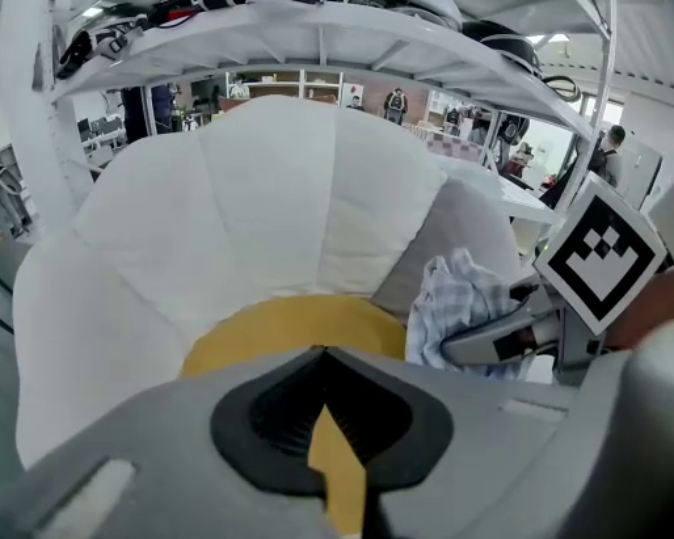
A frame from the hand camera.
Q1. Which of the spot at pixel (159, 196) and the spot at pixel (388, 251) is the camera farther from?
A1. The spot at pixel (388, 251)

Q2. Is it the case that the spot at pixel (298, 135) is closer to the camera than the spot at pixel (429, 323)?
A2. No

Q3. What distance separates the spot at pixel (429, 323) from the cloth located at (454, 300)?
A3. 0.033 m

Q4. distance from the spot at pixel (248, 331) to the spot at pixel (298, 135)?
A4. 0.325 m

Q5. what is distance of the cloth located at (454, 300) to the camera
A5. 0.177 m

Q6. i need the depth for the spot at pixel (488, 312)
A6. 0.168 m

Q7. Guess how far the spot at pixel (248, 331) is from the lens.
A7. 0.285 m

